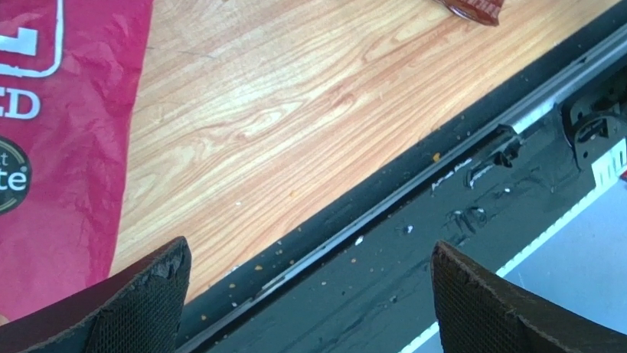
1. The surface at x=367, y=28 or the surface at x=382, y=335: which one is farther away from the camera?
The surface at x=382, y=335 is the farther one.
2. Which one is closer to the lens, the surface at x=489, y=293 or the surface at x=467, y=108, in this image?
That's the surface at x=489, y=293.
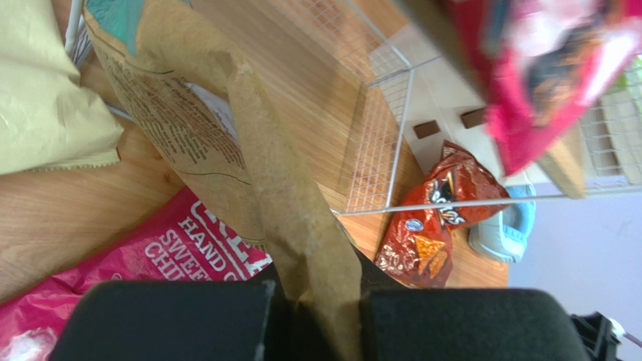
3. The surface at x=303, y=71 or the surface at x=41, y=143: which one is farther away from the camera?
The surface at x=303, y=71 is the farther one.
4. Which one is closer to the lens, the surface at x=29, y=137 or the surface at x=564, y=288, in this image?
That's the surface at x=29, y=137.
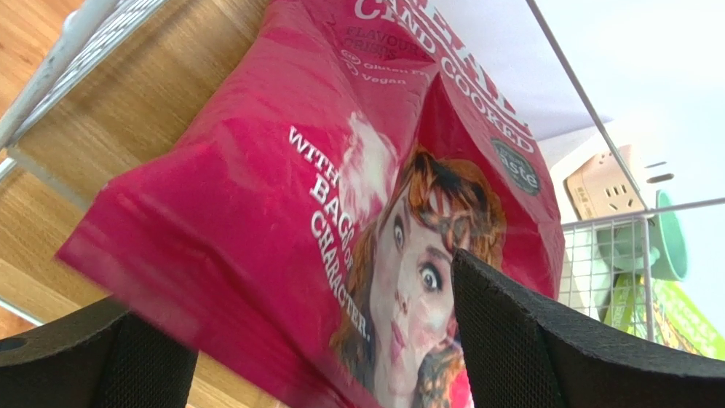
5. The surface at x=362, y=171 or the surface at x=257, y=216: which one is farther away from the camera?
The surface at x=362, y=171 is the farther one.
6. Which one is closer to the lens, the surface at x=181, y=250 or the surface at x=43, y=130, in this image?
That's the surface at x=181, y=250.
